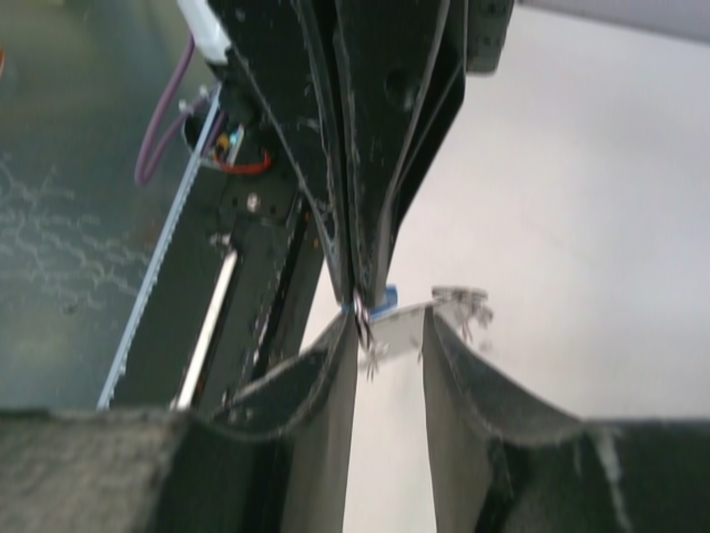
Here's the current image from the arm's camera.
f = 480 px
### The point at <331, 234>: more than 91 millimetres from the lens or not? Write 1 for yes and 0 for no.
1

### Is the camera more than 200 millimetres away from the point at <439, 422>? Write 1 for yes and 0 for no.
0

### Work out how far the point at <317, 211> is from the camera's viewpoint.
129 millimetres

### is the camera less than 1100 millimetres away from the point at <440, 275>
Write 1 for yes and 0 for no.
1

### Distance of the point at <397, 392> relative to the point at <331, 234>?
338 millimetres

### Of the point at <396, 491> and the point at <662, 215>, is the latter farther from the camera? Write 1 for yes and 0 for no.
1

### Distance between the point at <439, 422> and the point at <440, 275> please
384 millimetres

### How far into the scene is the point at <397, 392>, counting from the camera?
444 millimetres

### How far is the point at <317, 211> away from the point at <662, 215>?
495 millimetres

